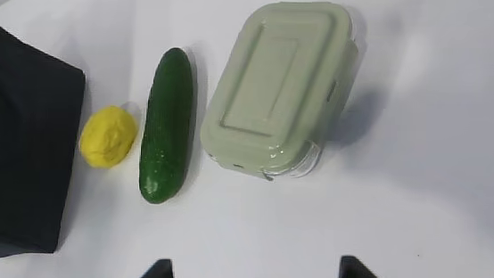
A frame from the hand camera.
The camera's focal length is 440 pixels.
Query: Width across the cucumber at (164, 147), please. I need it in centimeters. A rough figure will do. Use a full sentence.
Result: To grasp the cucumber at (164, 147), the gripper must open about 4 cm.
